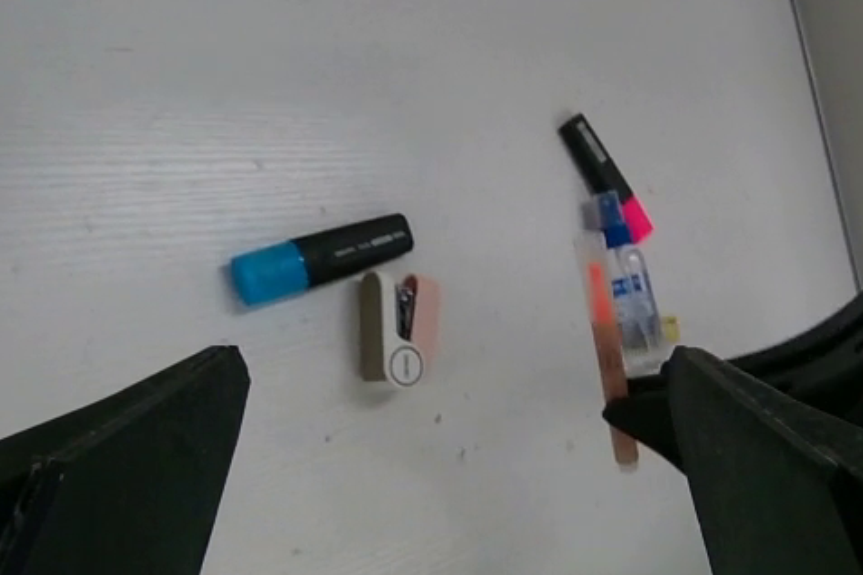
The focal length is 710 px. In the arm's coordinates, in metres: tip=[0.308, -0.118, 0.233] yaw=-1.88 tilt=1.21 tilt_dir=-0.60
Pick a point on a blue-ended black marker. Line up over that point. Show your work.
Blue-ended black marker: at (279, 272)
Spot straight below the gripper: (172, 407)
Error right in the image ≈ 0.040 m
Error up in the image ≈ 0.066 m
Image right, in the arm's axes = (cos(yaw), sin(yaw)) = (cos(-1.88), sin(-1.88)) = (-0.304, -0.953)
Image up, in the arm's axes = (-sin(yaw), cos(yaw)) = (0.953, -0.304)
Move = error right * image right + error up * image up = 0.040 * (-0.304, -0.953) + 0.066 * (0.953, -0.304) = (0.051, -0.058) m
New position = tip + move = (0.308, -0.118) + (0.051, -0.058) = (0.359, -0.176) m
Distance to move = sqrt(0.051^2 + (-0.058)^2) = 0.077 m
Lined up to begin with (within 0.02 m)? 0.077 >= 0.02, so no
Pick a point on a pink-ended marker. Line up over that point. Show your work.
Pink-ended marker: at (596, 165)
Spot straight below the gripper: (172, 407)
Error right in the image ≈ 0.272 m
Error up in the image ≈ 0.179 m
Image right, in the arm's axes = (cos(yaw), sin(yaw)) = (cos(-1.88), sin(-1.88)) = (-0.304, -0.953)
Image up, in the arm's axes = (-sin(yaw), cos(yaw)) = (0.953, -0.304)
Move = error right * image right + error up * image up = 0.272 * (-0.304, -0.953) + 0.179 * (0.953, -0.304) = (0.088, -0.314) m
New position = tip + move = (0.308, -0.118) + (0.088, -0.314) = (0.396, -0.432) m
Distance to move = sqrt(0.088^2 + (-0.314)^2) = 0.326 m
Lined up to begin with (within 0.02 m)? 0.326 >= 0.02, so no
